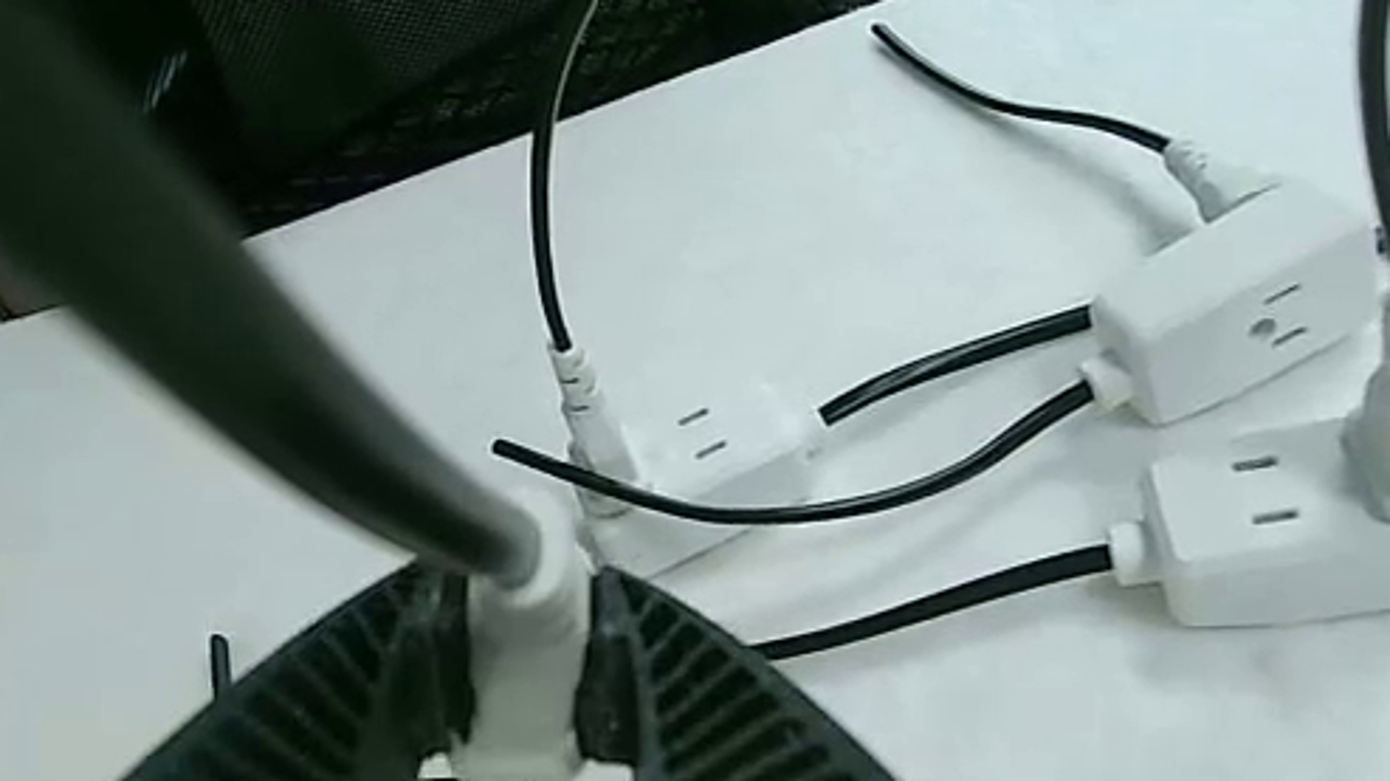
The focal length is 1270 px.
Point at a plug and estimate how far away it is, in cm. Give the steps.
Location: (1264, 288)
Endpoints: (1189, 236), (1269, 375)
Apparent size = √((1269 - 1189)² + (375 - 236)²) = 160 px
Physical size ≈ 3.2 cm
Depth = focal length × physical size / apparent size = 1270 × 3.2 / 160 = 25.4 cm
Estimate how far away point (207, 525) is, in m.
0.359
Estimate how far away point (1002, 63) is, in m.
0.379
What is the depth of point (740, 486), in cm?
27.8
